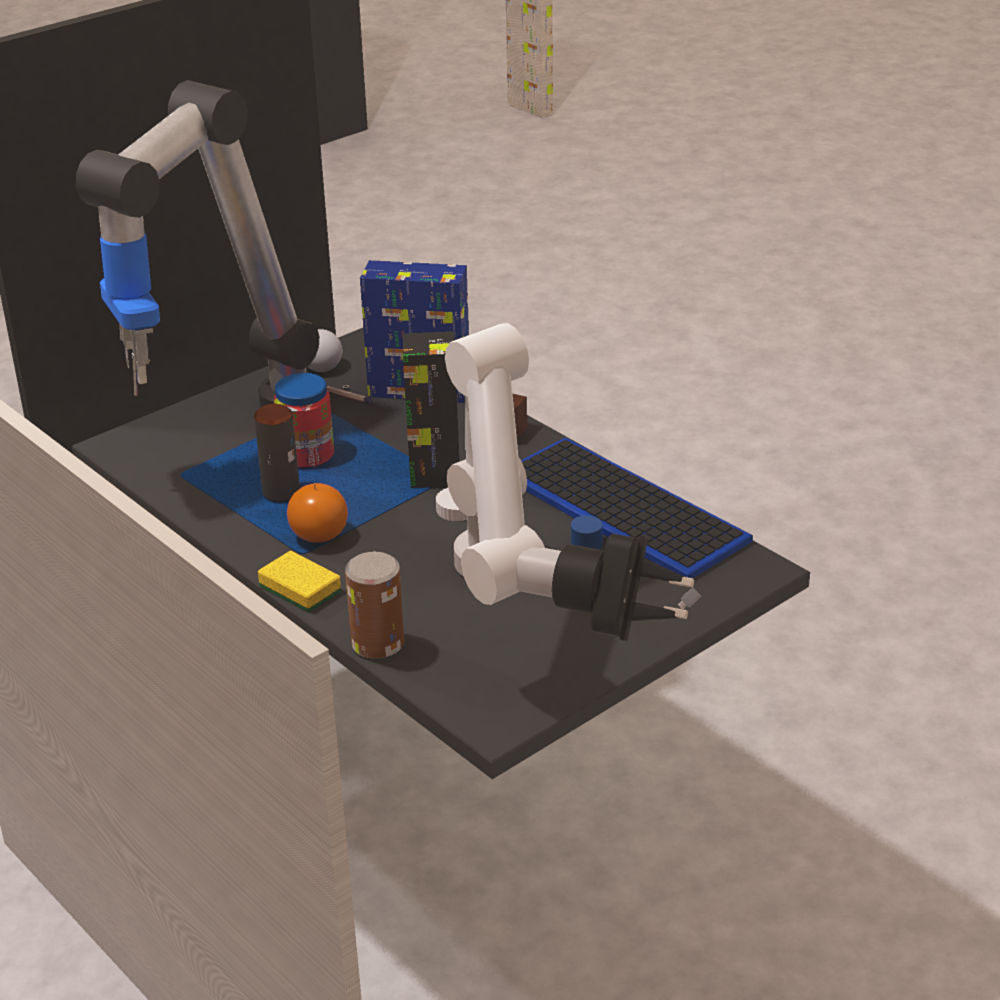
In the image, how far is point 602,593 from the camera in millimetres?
2027

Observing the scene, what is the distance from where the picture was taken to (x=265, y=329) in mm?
2641

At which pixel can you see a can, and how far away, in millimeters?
[277, 452], 2468 millimeters

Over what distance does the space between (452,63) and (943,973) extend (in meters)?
4.018

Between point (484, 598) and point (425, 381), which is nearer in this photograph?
point (484, 598)

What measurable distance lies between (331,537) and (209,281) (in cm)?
63.4

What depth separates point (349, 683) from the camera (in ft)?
10.606

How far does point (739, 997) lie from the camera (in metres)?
2.608

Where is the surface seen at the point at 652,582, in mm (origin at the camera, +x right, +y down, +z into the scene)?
(199, 108, 2341)

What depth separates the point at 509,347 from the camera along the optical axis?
218.3 cm

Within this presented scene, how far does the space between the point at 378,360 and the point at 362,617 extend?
648 mm

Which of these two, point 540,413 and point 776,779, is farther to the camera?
point 540,413

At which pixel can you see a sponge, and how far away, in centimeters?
[299, 581], 231.5 centimeters

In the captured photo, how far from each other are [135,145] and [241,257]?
0.922 feet

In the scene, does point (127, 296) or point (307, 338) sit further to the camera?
point (307, 338)

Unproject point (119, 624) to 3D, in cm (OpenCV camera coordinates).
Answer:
(-45.4, 14.8, 213.5)

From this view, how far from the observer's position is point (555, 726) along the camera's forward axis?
6.924 feet

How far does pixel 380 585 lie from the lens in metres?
2.155

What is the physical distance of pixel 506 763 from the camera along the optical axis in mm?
2075
